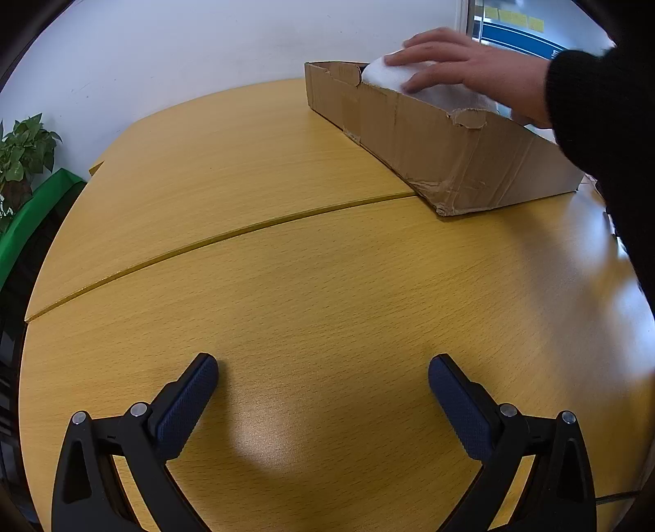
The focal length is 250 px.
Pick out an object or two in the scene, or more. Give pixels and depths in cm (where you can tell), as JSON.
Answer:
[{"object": "cardboard box", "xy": [442, 151], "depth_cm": 14.8}, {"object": "wooden table", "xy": [311, 294], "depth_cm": 13.9}, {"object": "plant", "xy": [24, 151]}]

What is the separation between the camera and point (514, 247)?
6.47 inches

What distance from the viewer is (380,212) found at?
0.594 feet

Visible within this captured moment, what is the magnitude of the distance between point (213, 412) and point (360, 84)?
0.296 meters

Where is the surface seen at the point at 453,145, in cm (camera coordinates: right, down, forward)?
(8.9, -9.5, 13.8)

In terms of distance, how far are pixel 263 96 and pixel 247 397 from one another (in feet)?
1.966

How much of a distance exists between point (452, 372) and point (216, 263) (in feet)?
0.480

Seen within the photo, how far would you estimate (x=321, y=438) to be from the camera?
0.095 metres

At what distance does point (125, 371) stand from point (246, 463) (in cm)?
8.9

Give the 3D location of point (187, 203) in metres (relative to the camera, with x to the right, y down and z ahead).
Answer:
(-0.121, -0.070, 0.191)

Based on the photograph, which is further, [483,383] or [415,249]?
[415,249]

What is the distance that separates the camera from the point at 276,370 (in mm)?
114

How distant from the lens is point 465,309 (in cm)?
13.3

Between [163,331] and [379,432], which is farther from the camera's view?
[163,331]

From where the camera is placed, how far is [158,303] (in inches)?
5.27

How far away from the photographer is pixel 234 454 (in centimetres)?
8.8

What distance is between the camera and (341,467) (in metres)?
0.087

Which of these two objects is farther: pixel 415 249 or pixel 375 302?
pixel 415 249
